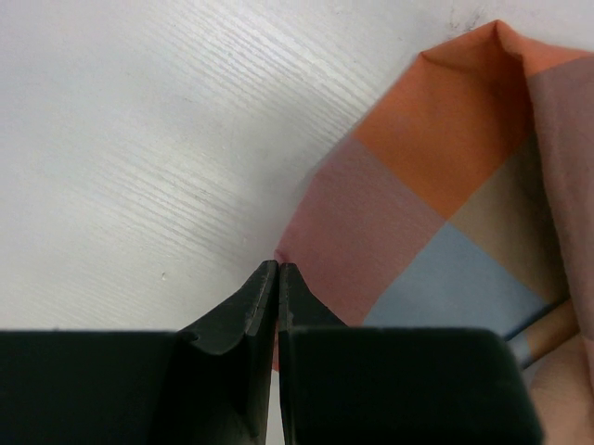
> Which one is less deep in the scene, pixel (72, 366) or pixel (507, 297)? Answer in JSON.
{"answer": "pixel (72, 366)"}
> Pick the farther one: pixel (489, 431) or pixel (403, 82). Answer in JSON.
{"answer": "pixel (403, 82)"}
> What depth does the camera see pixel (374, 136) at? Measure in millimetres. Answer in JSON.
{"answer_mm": 162}
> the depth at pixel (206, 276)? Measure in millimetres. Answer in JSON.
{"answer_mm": 180}
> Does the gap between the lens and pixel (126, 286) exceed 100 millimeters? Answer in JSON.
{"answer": true}
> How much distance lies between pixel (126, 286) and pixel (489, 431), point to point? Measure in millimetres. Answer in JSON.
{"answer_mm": 181}
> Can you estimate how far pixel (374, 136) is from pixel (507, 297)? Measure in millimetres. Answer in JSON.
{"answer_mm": 104}
